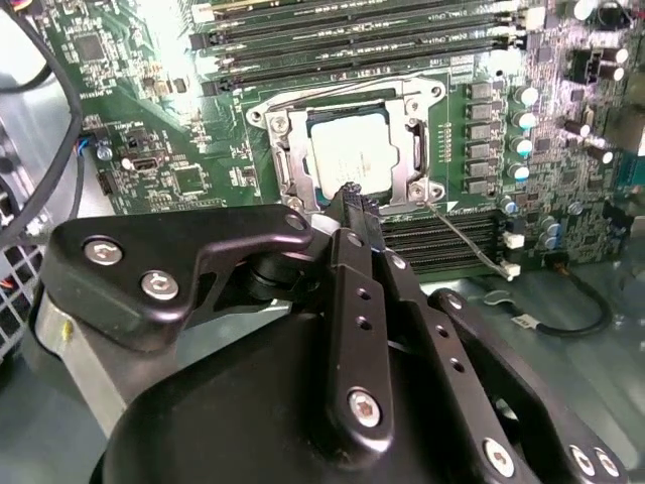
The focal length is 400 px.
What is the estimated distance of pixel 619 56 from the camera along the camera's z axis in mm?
184

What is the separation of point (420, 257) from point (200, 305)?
181 mm

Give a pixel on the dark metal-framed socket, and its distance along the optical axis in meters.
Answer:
[283, 151], 0.214 meters

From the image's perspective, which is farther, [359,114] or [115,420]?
[359,114]

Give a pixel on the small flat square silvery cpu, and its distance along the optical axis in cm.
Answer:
(350, 153), 21.1 cm

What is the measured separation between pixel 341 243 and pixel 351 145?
109 millimetres

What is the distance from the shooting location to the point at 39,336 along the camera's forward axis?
0.08 meters

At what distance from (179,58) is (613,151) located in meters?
0.23

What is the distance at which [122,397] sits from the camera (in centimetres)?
6.3

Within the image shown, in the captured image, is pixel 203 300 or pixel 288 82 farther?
pixel 288 82

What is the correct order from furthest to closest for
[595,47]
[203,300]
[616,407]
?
1. [595,47]
2. [616,407]
3. [203,300]

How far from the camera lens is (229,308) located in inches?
4.02

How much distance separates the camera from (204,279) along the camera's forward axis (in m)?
0.09

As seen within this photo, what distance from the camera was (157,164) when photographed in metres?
0.21

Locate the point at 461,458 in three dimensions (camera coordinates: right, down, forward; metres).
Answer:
(0.023, 0.035, 0.064)

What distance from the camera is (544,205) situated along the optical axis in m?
0.23

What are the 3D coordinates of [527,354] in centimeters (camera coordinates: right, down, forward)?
(10.6, 5.9, 20.4)

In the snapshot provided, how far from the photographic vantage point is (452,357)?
0.09 m

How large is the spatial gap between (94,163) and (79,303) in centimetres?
18.6
